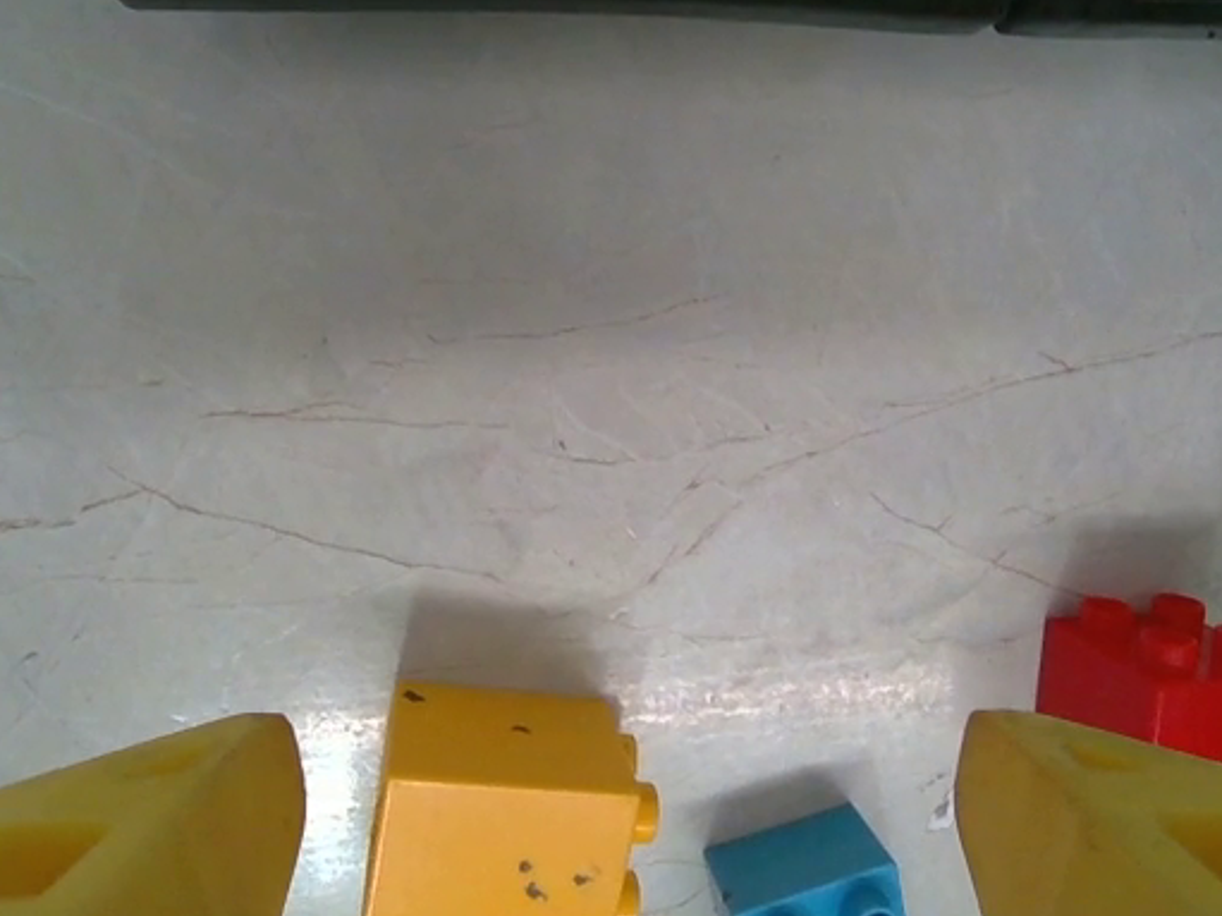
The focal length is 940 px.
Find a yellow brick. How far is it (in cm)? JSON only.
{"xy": [503, 823], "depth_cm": 13.8}
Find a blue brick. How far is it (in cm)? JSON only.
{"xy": [807, 895], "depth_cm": 16.5}
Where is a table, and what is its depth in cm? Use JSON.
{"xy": [589, 312], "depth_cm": 16.0}
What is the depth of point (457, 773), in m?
0.14
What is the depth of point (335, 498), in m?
0.16
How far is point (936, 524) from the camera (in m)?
0.18
